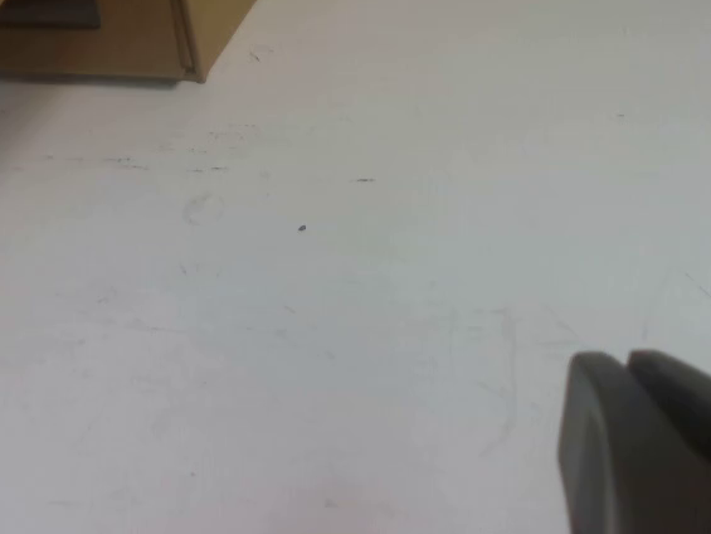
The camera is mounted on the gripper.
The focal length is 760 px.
Which is more close to camera, the spot at pixel column 102, row 379 or the spot at pixel column 682, row 437? Answer in a sentence. -> Weighing the spot at pixel column 102, row 379 against the spot at pixel column 682, row 437 for camera distance, the nearer is the spot at pixel column 682, row 437.
Looking at this photo, what's the depth of the spot at pixel column 381, row 482? Answer in a sentence. -> The spot at pixel column 381, row 482 appears at a camera distance of 250 millimeters.
How far are the spot at pixel column 380, row 442 and the spot at pixel column 583, row 105 from each other? Answer in a sentence. -> The distance of the spot at pixel column 380, row 442 from the spot at pixel column 583, row 105 is about 252 millimeters.
